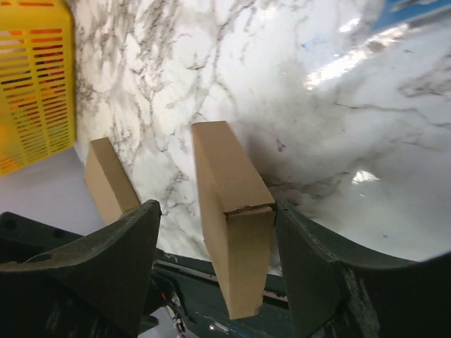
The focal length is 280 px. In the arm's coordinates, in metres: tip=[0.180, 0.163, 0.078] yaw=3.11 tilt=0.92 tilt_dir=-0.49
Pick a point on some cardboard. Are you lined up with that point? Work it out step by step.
Cardboard: at (237, 202)
Where the gripper would land if lowered vertically: (220, 204)
Offset right in the image ~ 0.014 m
Offset up in the image ~ 0.008 m
Image right, in the arm's axes = (cos(yaw), sin(yaw)) = (cos(3.11), sin(3.11)) = (-1.000, 0.032)
Image up, in the arm's axes = (-sin(yaw), cos(yaw)) = (-0.032, -1.000)
Move = offset right * image right + offset up * image up = 0.014 * (-1.000, 0.032) + 0.008 * (-0.032, -1.000) = (-0.014, -0.008) m
Goal = tip + move = (0.180, 0.163) + (-0.014, -0.008) = (0.166, 0.155) m
Length of the move = sqrt((-0.014)**2 + (-0.008)**2) = 0.016 m
Lined up (within 0.02 m)? 0.016 < 0.02, so yes
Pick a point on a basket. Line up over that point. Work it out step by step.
Basket: at (36, 29)
Where the gripper would land if lowered vertically: (220, 204)
Offset right in the image ~ -0.386 m
Offset up in the image ~ 0.078 m
Image right, in the arm's axes = (cos(yaw), sin(yaw)) = (cos(3.11), sin(3.11)) = (-1.000, 0.032)
Image up, in the arm's axes = (-sin(yaw), cos(yaw)) = (-0.032, -1.000)
Move = offset right * image right + offset up * image up = -0.386 * (-1.000, 0.032) + 0.078 * (-0.032, -1.000) = (0.384, -0.090) m
Goal = tip + move = (0.180, 0.163) + (0.384, -0.090) = (0.564, 0.073) m
Length of the move = sqrt(0.384**2 + (-0.090)**2) = 0.394 m
Lined up already (within 0.02 m)? 0.394 >= 0.02, so no
